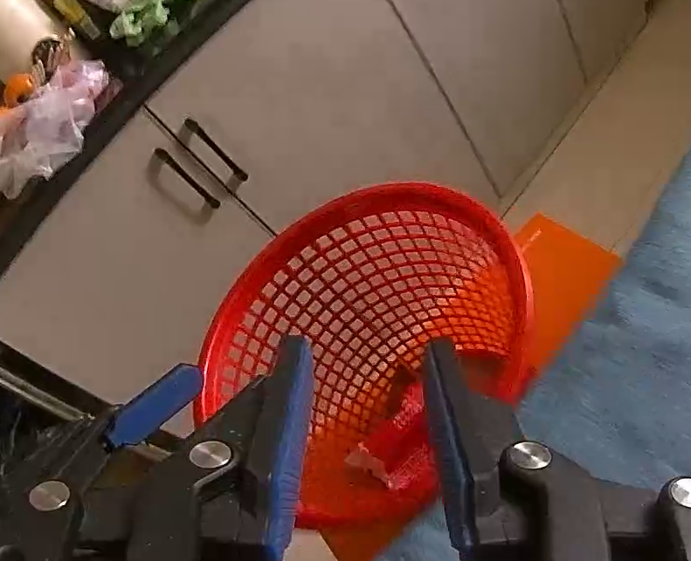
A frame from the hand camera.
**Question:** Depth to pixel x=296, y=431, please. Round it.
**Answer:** The camera sees pixel x=296, y=431 at a depth of 10 cm.

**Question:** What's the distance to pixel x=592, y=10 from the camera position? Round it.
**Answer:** The distance between the lens and pixel x=592, y=10 is 106 cm.

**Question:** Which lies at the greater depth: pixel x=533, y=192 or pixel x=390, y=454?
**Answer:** Between pixel x=533, y=192 and pixel x=390, y=454, the one lying at greater depth is pixel x=533, y=192.

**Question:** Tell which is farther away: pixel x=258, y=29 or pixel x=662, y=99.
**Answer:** Of pixel x=258, y=29 and pixel x=662, y=99, the one sitting further away is pixel x=662, y=99.

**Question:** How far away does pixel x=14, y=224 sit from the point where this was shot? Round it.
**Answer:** Pixel x=14, y=224 sits 60 cm from the camera.

